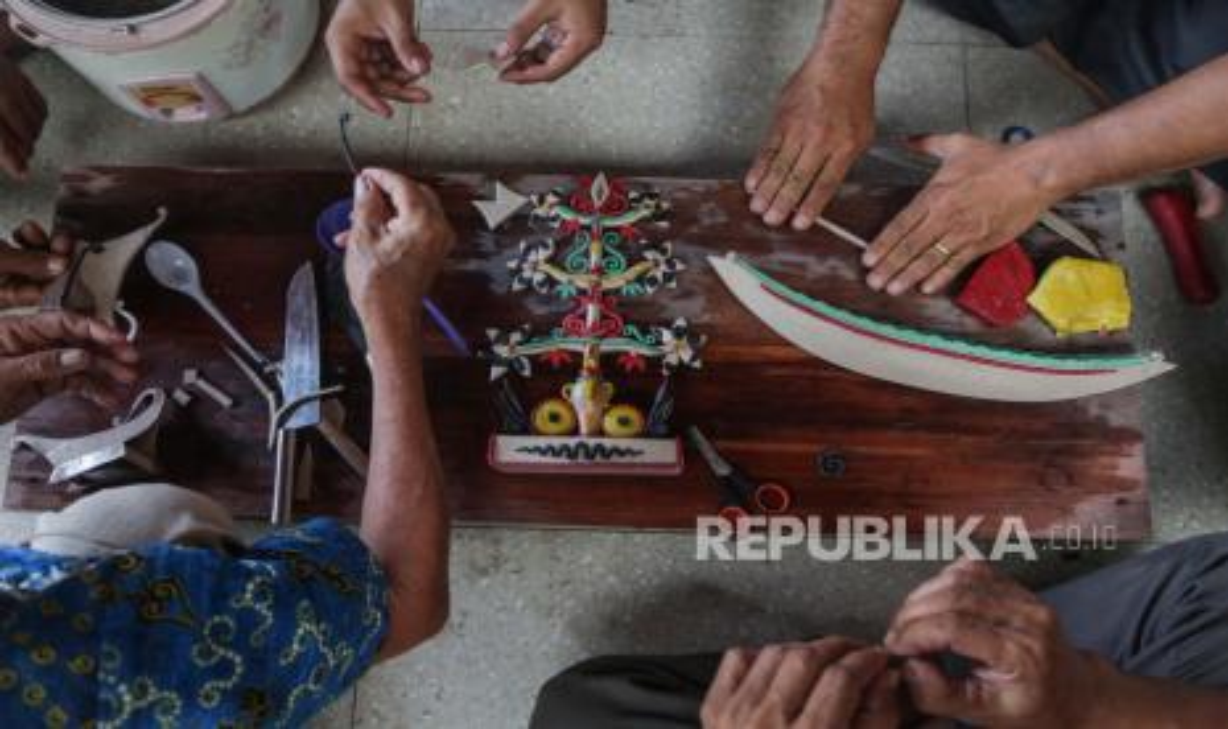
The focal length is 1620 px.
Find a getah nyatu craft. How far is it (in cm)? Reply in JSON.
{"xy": [930, 349], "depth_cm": 153.4}
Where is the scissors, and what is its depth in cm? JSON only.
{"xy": [740, 484], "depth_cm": 150.2}
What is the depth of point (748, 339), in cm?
154.5
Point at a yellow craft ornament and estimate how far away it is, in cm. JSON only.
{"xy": [1084, 297], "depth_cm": 154.2}
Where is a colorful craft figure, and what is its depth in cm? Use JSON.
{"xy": [592, 336], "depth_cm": 153.8}
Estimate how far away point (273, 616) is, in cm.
118.1
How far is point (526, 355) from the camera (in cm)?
153.6
